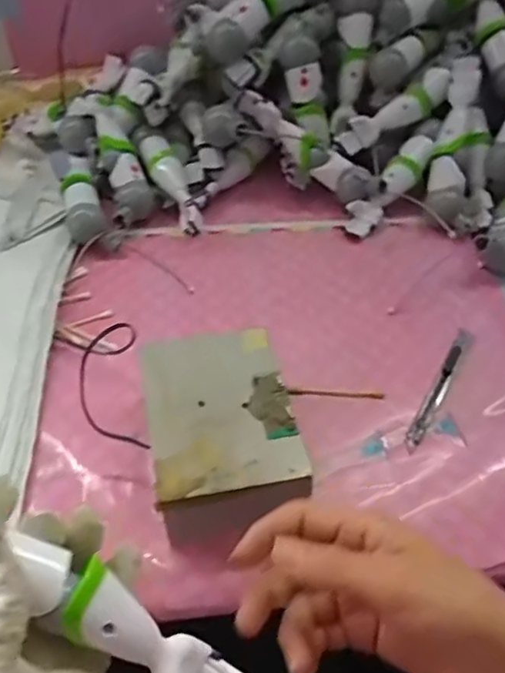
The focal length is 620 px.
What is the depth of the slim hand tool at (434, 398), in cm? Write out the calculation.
Edges: (468, 331), (407, 450)
Actual size across the view ≈ 10.0 cm
Size in pixels = √((468 − 407)² + (450 − 331)²) = 134 px
Distance = focal length × actual size ÷ size in pixels = 620 × 10.0 ÷ 134 = 46.3 cm
